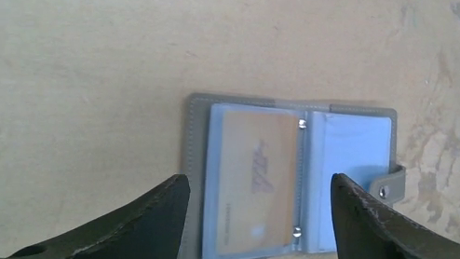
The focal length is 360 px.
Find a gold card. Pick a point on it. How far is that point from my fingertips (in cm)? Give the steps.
Where the fingertips would meet: at (258, 182), depth: about 14.8 cm
Gold card: at (258, 159), depth: about 22.5 cm
Ahead = object depth - fingertip depth = 22.5 - 14.8 = 7.7 cm
Right of the fingertips: about -0.4 cm
Down from the fingertips: about -0.1 cm
Total distance = sqrt(ahead^2 + right^2 + down^2) = sqrt(7.7^2 + (-0.4)^2 + (-0.1)^2) = 7.7 cm
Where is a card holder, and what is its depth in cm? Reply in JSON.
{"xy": [221, 143], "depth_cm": 21.3}
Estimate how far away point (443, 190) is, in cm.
33.1
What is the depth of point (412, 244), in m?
0.08
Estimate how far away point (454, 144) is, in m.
0.34
